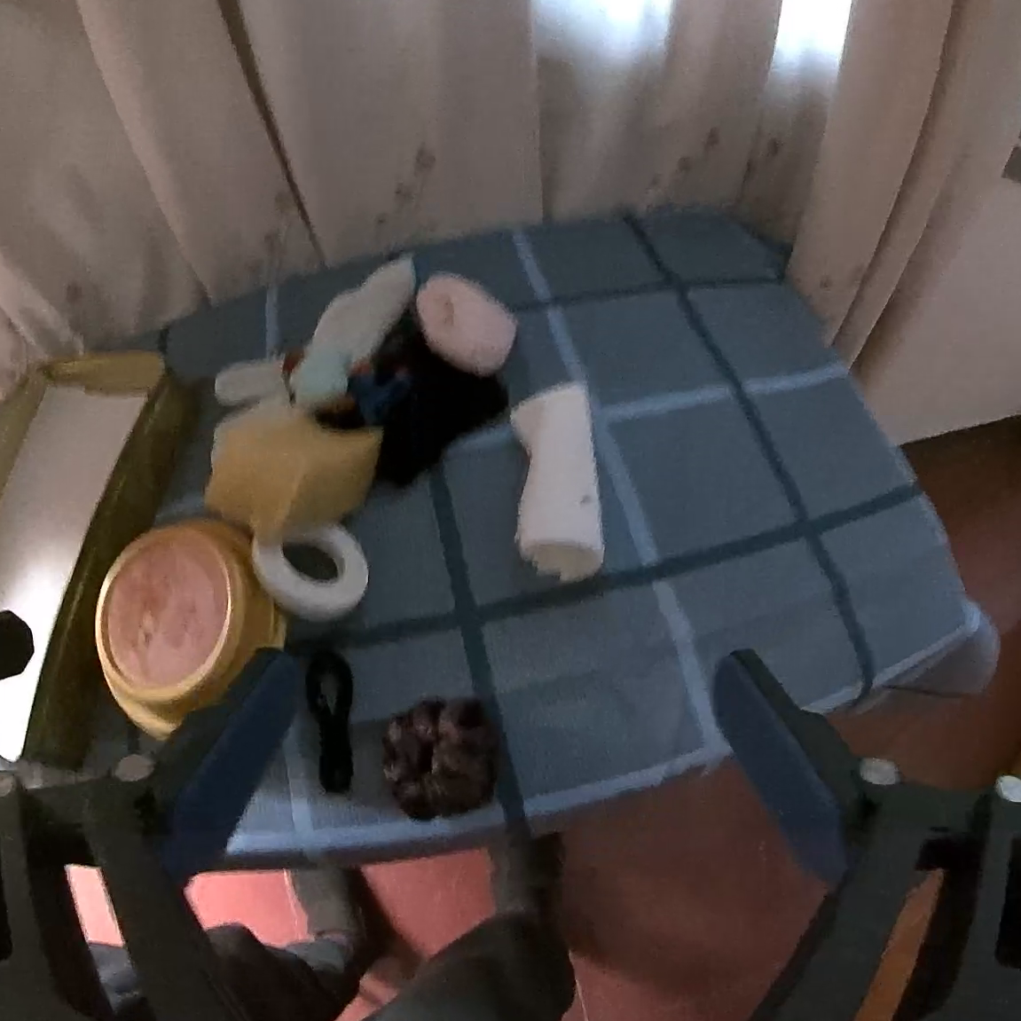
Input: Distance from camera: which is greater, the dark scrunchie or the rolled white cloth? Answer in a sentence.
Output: Out of the dark scrunchie and the rolled white cloth, the one further from the camera is the rolled white cloth.
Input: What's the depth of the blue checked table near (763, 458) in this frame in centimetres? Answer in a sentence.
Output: The image puts the blue checked table at a depth of 31.4 centimetres.
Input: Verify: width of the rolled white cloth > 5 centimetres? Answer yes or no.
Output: No.
